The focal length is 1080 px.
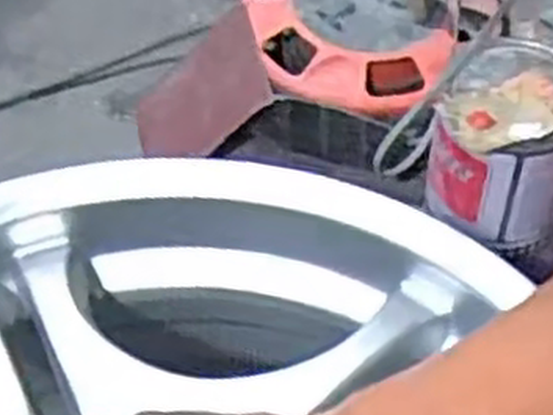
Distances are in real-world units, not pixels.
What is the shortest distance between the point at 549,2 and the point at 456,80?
264 millimetres

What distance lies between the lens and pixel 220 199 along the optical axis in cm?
57.0

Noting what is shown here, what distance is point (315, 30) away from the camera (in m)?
0.796

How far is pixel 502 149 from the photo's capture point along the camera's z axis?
68.3 cm

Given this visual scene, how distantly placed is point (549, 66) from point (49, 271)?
36.3 centimetres

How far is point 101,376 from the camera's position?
51.8cm

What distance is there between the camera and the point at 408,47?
2.592ft

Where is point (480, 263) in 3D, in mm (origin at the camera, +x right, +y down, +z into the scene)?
(102, 28, 534)

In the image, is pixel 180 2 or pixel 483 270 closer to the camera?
pixel 483 270

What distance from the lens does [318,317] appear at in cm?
58.9

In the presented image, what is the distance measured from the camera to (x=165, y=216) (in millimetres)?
576

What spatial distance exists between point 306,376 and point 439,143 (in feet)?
0.894

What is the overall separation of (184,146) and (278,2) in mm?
127

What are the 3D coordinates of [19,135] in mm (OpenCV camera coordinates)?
(-195, -55, 853)

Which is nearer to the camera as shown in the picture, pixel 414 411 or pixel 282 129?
pixel 414 411

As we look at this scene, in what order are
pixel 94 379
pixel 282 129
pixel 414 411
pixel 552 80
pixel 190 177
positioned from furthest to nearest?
pixel 282 129 > pixel 552 80 > pixel 190 177 > pixel 94 379 > pixel 414 411

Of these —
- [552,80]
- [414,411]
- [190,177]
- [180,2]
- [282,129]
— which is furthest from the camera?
[180,2]

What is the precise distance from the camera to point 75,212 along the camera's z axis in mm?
570

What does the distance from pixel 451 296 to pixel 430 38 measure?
11.69 inches

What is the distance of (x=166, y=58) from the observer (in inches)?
34.69

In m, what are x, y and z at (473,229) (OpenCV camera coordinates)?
(0.140, 0.015, 0.762)

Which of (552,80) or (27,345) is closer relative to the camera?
(27,345)

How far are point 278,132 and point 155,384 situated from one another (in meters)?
0.328
